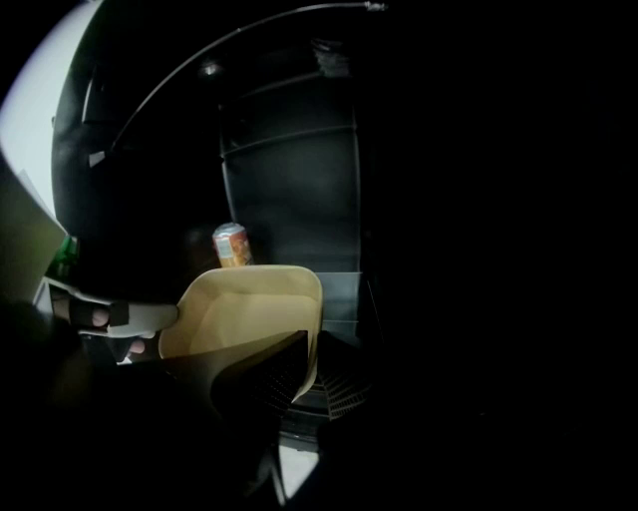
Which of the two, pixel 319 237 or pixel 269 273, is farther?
pixel 319 237

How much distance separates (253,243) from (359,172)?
0.901ft

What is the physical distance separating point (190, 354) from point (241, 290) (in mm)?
100

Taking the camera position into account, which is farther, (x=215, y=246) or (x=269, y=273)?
(x=215, y=246)

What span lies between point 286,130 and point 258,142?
0.206 feet

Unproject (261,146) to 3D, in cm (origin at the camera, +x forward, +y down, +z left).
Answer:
(25.4, -22.2, 11.1)

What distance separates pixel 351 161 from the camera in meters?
0.244

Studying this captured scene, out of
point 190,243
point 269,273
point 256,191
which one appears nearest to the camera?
point 269,273

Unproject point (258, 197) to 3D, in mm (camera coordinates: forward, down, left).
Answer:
(297, -126, 124)

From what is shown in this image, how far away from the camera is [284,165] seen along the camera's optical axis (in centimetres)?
26.4

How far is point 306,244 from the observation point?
0.321 meters

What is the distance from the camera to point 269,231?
324 millimetres

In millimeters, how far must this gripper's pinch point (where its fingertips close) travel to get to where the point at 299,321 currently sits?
37

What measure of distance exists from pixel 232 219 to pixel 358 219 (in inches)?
11.22

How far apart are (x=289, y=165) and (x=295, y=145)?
0.040 meters

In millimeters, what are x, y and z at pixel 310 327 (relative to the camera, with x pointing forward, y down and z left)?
(135, 68, 6)

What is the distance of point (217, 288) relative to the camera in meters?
0.158

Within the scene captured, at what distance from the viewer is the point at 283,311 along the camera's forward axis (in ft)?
0.482

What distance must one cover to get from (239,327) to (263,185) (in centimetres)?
26.8

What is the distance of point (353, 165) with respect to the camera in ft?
0.808

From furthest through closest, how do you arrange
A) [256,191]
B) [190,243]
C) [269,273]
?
[256,191] → [190,243] → [269,273]

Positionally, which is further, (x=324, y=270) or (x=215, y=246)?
(x=324, y=270)

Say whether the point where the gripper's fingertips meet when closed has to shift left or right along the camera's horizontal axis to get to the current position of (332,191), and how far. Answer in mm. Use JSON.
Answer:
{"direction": "right", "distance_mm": 37}

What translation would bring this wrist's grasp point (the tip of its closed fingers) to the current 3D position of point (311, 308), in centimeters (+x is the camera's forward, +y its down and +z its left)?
(3.8, -0.1, -0.2)

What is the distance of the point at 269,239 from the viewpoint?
1.087 feet

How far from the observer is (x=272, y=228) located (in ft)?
1.050
